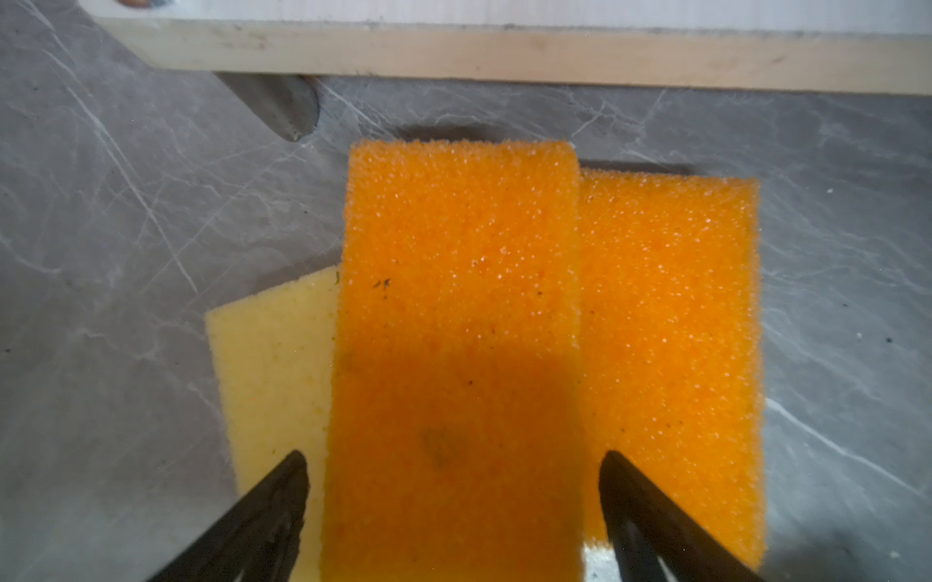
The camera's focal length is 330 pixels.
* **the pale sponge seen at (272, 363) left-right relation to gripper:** Left
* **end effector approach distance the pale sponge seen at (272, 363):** 28 mm
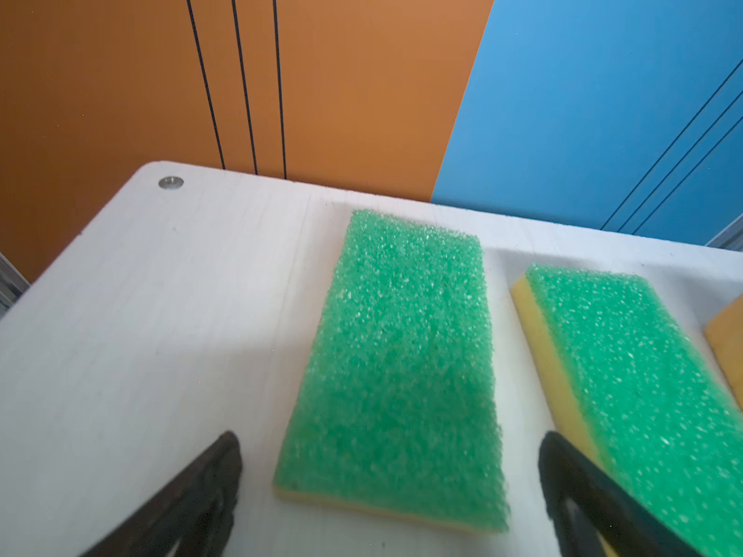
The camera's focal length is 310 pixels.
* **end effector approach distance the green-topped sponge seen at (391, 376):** 19 mm
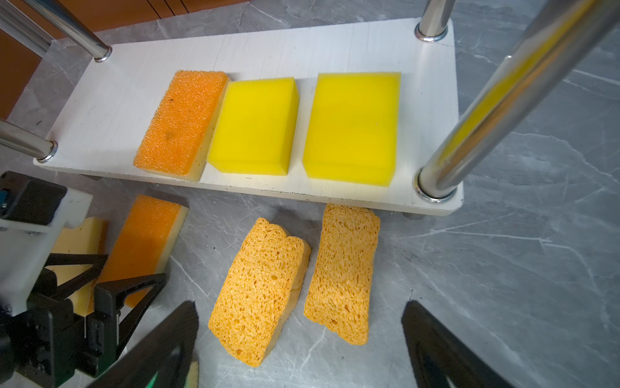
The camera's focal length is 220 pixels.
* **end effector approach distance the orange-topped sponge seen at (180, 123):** 170 mm
